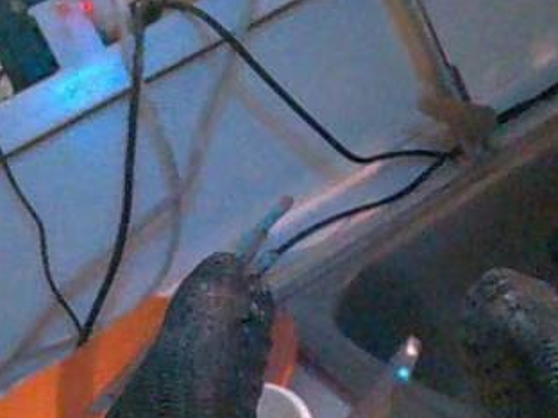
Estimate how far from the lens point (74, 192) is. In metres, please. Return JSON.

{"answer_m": 0.581}

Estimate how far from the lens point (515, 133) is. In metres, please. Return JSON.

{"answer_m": 0.667}

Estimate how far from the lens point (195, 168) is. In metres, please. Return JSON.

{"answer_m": 0.620}

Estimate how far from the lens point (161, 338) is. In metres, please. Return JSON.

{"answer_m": 0.081}

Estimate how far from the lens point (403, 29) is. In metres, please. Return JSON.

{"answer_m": 0.656}

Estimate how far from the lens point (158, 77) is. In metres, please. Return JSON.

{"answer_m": 0.600}

